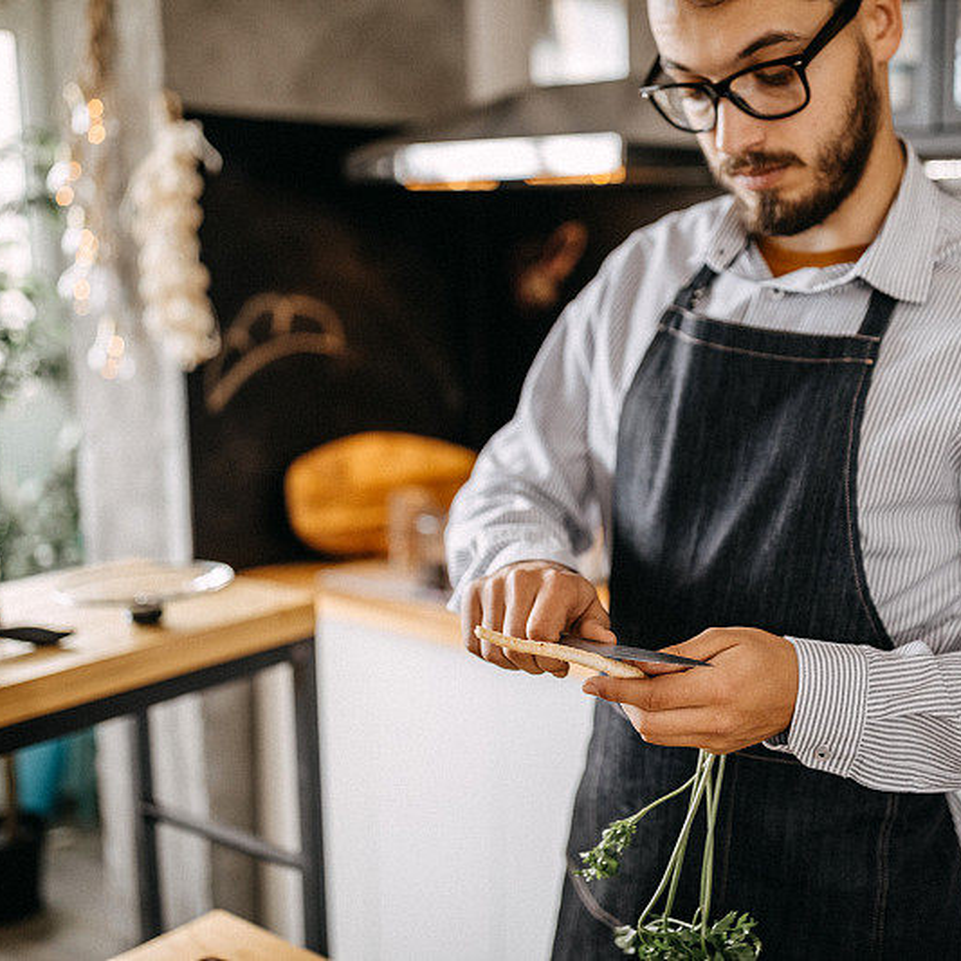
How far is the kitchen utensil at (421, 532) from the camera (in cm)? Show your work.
Endpoints: (417, 487), (420, 587)
Physical size ≈ 20.4 cm
Apparent size = √((420 - 417)² + (587 - 487)²) = 100 px
Focal length ≈ 1170 px
Depth = focal length × physical size / apparent size = 1170 × 20.4 / 100 = 238.7 cm
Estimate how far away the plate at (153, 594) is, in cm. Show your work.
Endpoints: (56, 585), (227, 585)
Physical size ≈ 24.0 cm
Apparent size = 227 - 56 = 171 px
Depth = focal length × physical size / apparent size = 1170 × 24.0 / 171 = 164.2 cm
